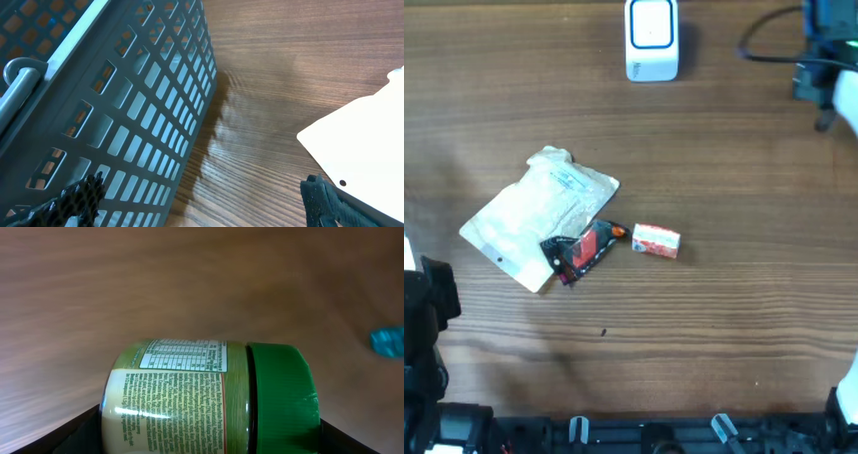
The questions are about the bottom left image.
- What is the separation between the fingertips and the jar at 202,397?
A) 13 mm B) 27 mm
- B
